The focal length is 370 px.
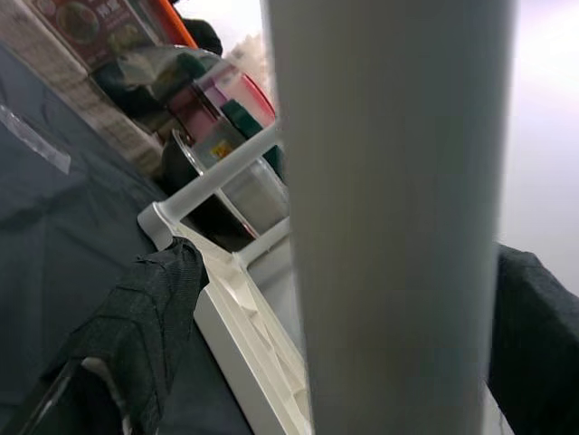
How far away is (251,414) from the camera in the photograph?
1.445ft

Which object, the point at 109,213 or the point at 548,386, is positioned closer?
the point at 548,386

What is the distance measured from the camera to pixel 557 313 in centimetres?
6.3

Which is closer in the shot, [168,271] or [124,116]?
[168,271]

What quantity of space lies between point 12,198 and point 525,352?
0.36 metres

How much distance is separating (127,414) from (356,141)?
0.06 meters

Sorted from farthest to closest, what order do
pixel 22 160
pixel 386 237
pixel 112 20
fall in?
pixel 112 20, pixel 22 160, pixel 386 237

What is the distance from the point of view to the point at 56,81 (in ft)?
2.87

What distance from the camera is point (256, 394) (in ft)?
1.48

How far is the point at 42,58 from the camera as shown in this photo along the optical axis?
836 mm

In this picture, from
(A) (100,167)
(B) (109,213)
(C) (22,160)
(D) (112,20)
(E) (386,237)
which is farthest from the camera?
(D) (112,20)

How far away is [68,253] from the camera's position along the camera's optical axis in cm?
32.0

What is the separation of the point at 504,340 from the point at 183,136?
44.65 inches

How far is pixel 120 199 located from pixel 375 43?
0.54 m

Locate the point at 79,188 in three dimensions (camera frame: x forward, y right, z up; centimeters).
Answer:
(42.7, -25.6, 3.1)

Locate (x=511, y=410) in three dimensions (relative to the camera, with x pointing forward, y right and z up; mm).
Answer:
(72, 43, -39)

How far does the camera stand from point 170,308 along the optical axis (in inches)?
3.06

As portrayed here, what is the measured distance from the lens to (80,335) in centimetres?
6.1

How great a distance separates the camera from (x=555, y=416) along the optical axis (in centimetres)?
6.4

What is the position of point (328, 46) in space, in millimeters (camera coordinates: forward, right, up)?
(68, 6, 32)

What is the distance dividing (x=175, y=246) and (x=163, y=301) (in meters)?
0.03

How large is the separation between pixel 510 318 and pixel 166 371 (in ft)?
0.24

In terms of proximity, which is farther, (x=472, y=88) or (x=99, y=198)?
(x=99, y=198)
